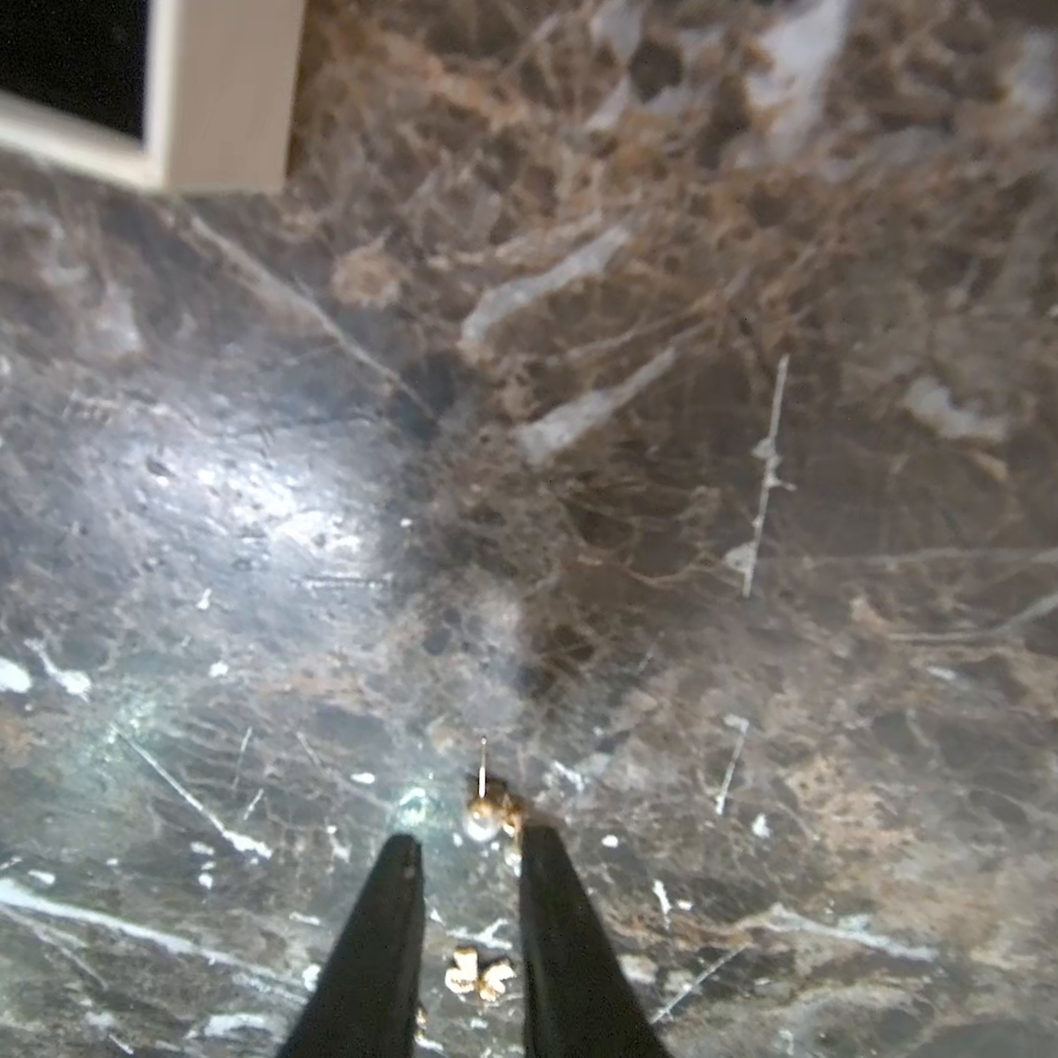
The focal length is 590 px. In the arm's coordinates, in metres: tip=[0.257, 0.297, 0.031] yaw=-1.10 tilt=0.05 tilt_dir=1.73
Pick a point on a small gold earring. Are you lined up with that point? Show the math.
Small gold earring: at (488, 811)
Going straight down, the gripper lands at: (480, 763)
Offset right in the picture ≈ 0.002 m
Offset up in the picture ≈ -0.012 m
Picture right, in the arm's axes = (cos(yaw), sin(yaw)) = (cos(-1.10), sin(-1.10)) = (0.454, -0.891)
Picture up, in the arm's axes = (-sin(yaw), cos(yaw)) = (0.891, 0.454)
Move = offset right * picture right + offset up * picture up = 0.002 * (0.454, -0.891) + (-0.012) * (0.891, 0.454) = (-0.010, -0.007) m
New position = tip + move = (0.257, 0.297) + (-0.010, -0.007) = (0.247, 0.290) m
Distance to move = sqrt((-0.010)^2 + (-0.007)^2) = 0.012 m
Lined up (within 0.02 m)? 0.012 < 0.02, so yes
